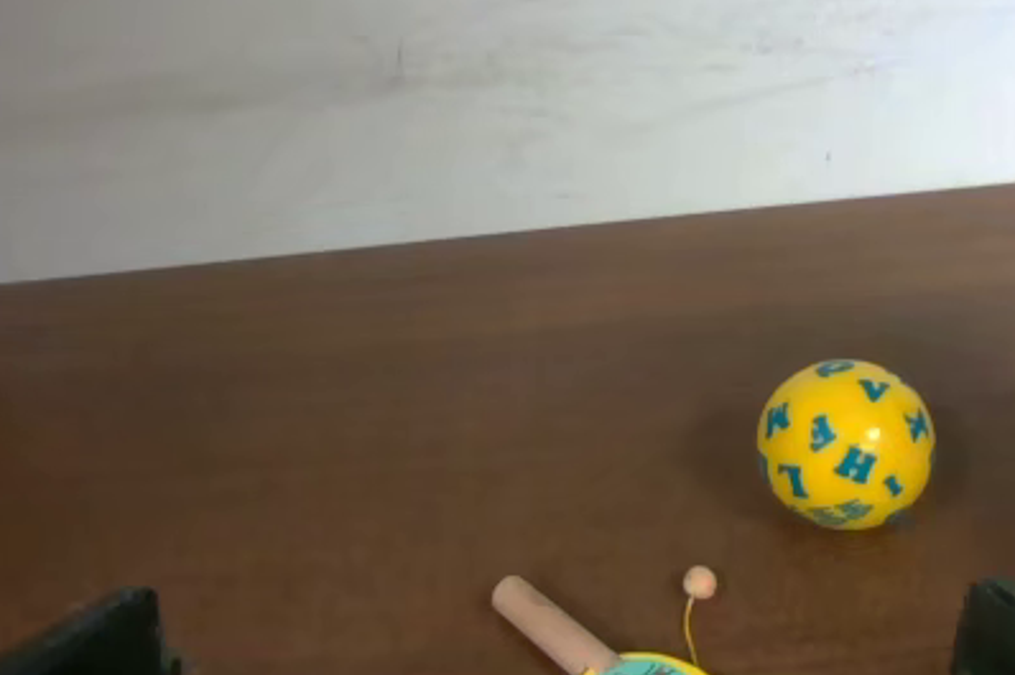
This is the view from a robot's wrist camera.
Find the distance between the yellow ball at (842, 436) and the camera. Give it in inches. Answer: 12.4 in or so.
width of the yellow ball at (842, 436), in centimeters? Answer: About 6.7 cm across.
